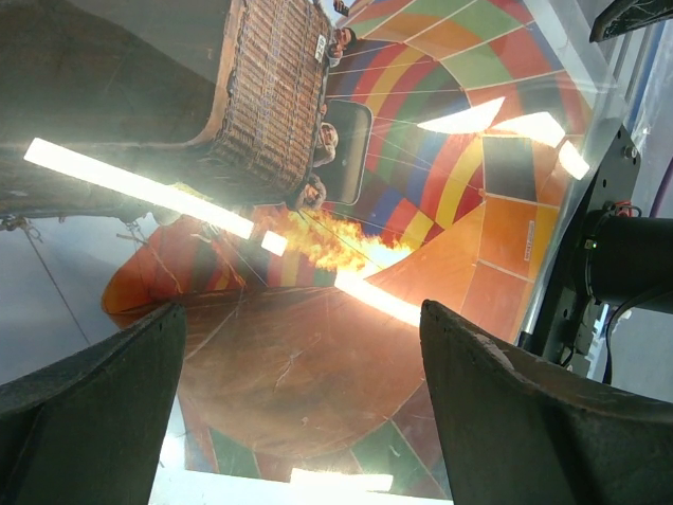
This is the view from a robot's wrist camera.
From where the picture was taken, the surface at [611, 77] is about 34.5 cm away.
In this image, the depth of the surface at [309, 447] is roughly 19.4 cm.
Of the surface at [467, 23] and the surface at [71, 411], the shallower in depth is the surface at [71, 411].
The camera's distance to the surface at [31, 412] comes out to 6.3 cm.
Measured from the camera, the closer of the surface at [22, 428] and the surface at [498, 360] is the surface at [22, 428].
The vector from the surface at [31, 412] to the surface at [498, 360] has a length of 8.4 cm.
